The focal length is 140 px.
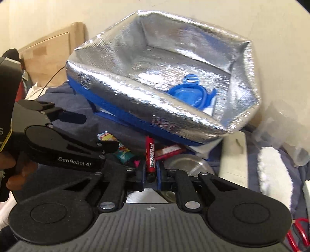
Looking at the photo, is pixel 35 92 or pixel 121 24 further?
pixel 35 92

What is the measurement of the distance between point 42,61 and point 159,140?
0.79 m

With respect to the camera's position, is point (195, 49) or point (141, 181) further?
point (195, 49)

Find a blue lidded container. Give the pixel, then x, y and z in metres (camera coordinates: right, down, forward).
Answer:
(188, 95), at (0.069, -0.062, 0.254)

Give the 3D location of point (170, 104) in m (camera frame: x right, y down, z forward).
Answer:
(0.021, -0.027, 0.155)

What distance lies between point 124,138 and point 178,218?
0.20 metres

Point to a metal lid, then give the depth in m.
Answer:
(186,162), 0.175 m

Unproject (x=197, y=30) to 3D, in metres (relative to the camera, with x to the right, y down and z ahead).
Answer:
(0.097, -0.207, 0.245)

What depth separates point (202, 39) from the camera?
0.843ft

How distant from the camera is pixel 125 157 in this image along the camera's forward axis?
0.20 metres

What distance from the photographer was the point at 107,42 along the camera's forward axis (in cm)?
26.3

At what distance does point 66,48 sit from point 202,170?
62.0cm

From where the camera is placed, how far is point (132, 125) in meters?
0.26

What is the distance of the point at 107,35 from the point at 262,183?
39.2 centimetres

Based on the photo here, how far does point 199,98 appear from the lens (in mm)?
237

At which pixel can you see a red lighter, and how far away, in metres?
(150, 152), 0.137 metres

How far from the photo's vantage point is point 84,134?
24.9 centimetres

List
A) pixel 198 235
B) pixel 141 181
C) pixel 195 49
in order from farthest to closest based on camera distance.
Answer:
pixel 195 49 → pixel 141 181 → pixel 198 235

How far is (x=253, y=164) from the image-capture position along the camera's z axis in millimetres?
198

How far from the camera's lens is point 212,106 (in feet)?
0.72
